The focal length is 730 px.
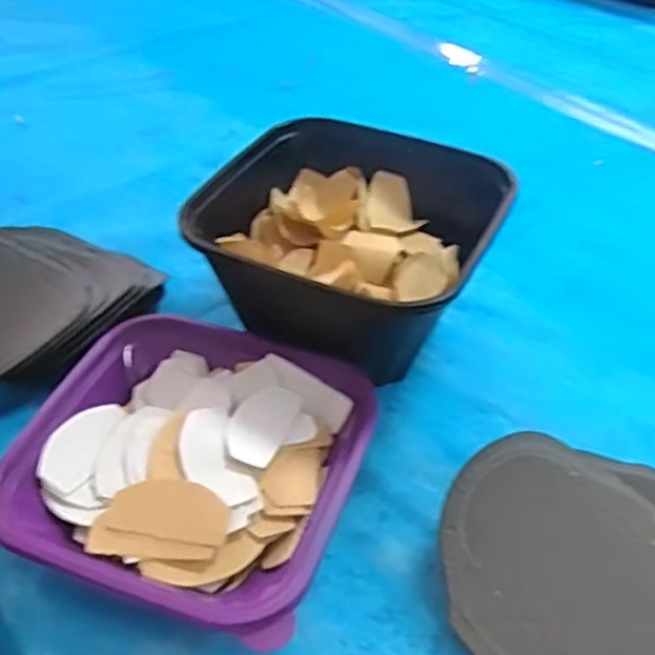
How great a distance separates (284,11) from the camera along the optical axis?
3.284ft

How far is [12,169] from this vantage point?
68.2 centimetres

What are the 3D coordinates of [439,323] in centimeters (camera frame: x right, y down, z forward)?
(8.2, -0.2, 54.2)

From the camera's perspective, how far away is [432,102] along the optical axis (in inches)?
31.80

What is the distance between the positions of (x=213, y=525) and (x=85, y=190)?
42.1cm

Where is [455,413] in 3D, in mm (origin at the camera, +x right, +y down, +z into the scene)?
(83, 56, 477)

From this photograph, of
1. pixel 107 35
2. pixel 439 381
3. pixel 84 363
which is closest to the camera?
pixel 84 363

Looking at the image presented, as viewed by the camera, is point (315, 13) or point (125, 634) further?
point (315, 13)

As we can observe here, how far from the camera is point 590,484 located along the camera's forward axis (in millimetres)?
412

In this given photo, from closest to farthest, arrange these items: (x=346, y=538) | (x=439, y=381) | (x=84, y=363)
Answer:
(x=346, y=538)
(x=84, y=363)
(x=439, y=381)

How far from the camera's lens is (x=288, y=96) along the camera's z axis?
813 millimetres

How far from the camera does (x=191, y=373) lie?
465mm

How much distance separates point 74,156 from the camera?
2.365 feet

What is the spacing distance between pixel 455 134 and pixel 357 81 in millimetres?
157

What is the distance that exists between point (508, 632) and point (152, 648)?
174 millimetres

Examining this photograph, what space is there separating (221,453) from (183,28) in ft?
2.428

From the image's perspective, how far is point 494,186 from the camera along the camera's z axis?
494 mm

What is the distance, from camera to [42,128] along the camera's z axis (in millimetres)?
752

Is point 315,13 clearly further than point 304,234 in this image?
Yes

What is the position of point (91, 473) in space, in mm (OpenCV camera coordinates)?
(-135, 84, 408)

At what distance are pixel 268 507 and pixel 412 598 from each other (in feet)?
0.291

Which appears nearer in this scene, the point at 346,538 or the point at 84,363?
the point at 346,538

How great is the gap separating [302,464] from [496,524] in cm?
10.9
